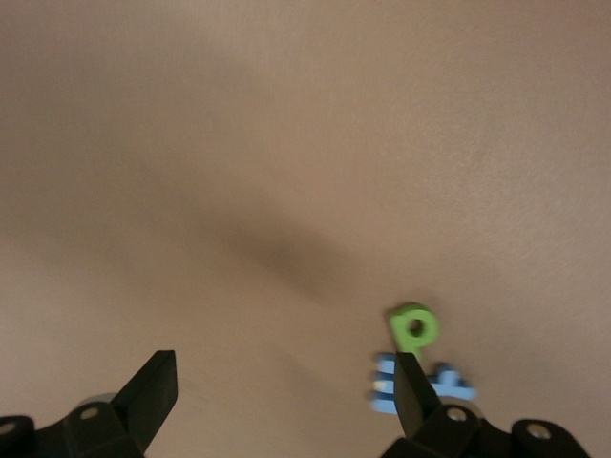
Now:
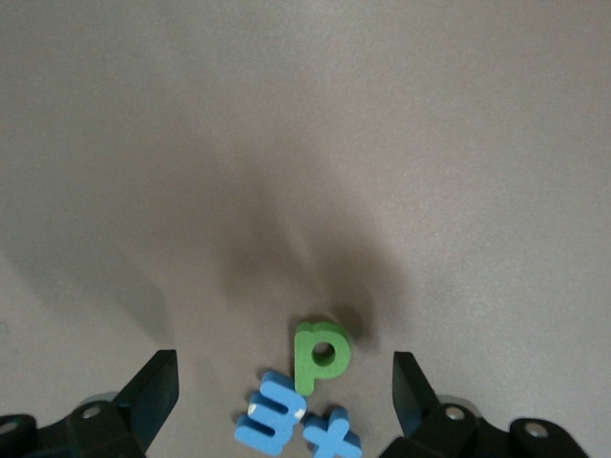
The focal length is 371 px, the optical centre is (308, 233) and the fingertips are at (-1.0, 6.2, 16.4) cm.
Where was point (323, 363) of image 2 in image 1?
[418, 335]
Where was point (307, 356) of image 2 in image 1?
[404, 333]
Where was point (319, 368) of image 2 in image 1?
[416, 339]
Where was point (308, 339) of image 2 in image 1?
[400, 320]
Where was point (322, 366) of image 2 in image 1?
[418, 337]
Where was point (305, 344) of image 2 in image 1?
[399, 325]
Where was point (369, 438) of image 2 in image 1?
[478, 379]
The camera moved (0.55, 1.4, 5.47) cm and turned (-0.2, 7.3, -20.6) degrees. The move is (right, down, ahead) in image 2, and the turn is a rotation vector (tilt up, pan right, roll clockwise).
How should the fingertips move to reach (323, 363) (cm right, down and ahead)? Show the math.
Match in image 1: (418, 335)
Lens distortion: small
With the camera's turn undone = (418, 335) rotated by (0.2, -7.3, 20.6) degrees = (328, 355)
Parallax in y = 355 − 363 = -8 px, too small to triangulate
Depth by eye ≈ 16.3 cm
Right of the camera = (x − centre x) × depth / focal length = (323 − 308) × 16.3 / 371 = 0.7 cm
Down from the camera = (y − centre y) × depth / focal length = (363 − 233) × 16.3 / 371 = 5.7 cm
From the fingertips = (right, down, depth) − fingertips = (0.7, 5.7, 16.3) − (-1.0, 6.2, 16.4) = (1.7, -0.5, -0.1) cm
Is that point where the fingertips would close? yes
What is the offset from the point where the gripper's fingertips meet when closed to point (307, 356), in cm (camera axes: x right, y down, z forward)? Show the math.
Match in image 1: (404, 333)
Lens distortion: small
With the camera's turn undone = (404, 333) rotated by (0.2, -7.3, 20.6) degrees = (316, 348)
Parallax in x = 316 − 307 = 9 px, too small to triangulate
Depth by eye ≈ 16.1 cm
Right of the camera = (x − centre x) × depth / focal length = (307 − 308) × 16.1 / 371 = 0.0 cm
Down from the camera = (y − centre y) × depth / focal length = (356 − 233) × 16.1 / 371 = 5.3 cm
From the fingertips = (right, down, depth) − fingertips = (0.0, 5.3, 16.1) − (-1.0, 6.2, 16.4) = (1.0, -0.9, -0.3) cm
Is that point where the fingertips would close? yes
